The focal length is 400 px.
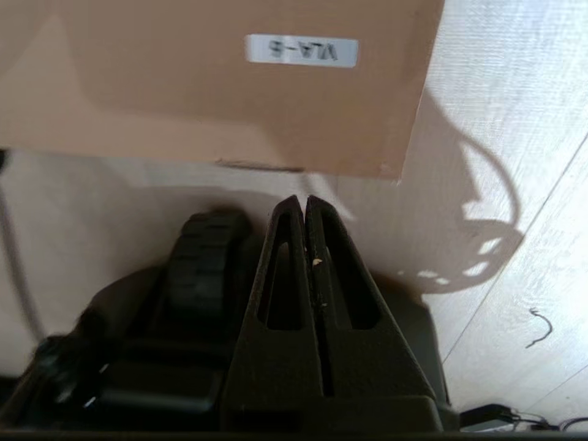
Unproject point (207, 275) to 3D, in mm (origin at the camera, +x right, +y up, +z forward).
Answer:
(-80, -51, 363)

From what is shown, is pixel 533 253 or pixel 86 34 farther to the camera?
pixel 533 253

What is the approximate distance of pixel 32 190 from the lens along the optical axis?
0.464 m

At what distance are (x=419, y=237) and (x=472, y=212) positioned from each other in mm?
63

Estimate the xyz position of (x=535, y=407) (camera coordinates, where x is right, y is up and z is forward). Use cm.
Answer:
(44.0, -34.1, 74.0)

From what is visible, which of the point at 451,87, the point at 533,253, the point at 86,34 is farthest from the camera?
the point at 533,253

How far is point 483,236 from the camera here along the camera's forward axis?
44.0cm

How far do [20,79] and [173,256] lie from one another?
0.242 m

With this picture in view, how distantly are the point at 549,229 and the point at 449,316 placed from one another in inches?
7.69

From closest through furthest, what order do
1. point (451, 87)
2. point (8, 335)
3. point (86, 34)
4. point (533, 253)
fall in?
1. point (86, 34)
2. point (451, 87)
3. point (533, 253)
4. point (8, 335)

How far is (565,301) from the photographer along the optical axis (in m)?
0.507

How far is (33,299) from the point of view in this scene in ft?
2.267

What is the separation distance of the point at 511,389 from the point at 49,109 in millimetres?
803

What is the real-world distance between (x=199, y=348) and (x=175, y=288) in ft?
0.205

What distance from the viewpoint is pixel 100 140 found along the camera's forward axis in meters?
0.174

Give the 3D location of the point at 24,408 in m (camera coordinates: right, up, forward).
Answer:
(-0.207, -0.144, 0.287)

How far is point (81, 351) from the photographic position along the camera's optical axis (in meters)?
0.301

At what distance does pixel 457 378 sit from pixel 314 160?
0.671 meters

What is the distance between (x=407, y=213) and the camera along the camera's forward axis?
42.7 cm

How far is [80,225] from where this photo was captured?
506mm

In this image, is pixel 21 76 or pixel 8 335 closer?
pixel 21 76

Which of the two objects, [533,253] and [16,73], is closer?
[16,73]

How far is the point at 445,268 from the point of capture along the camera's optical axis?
488 mm
